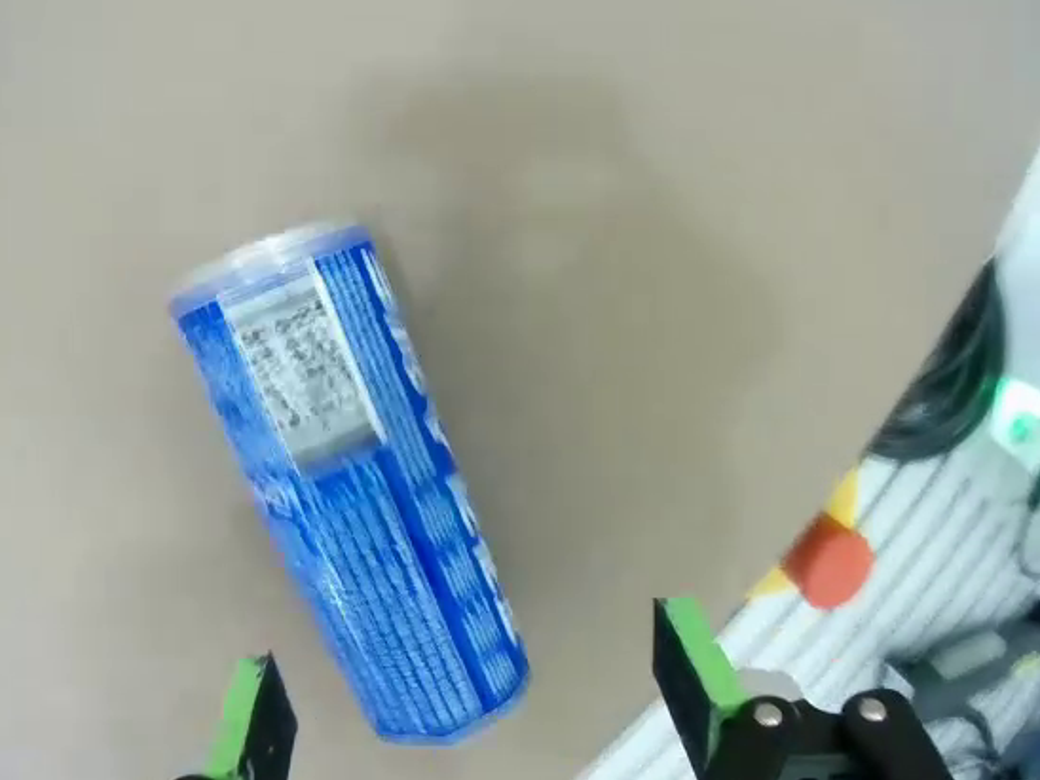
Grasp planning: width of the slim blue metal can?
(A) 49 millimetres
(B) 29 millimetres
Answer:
A
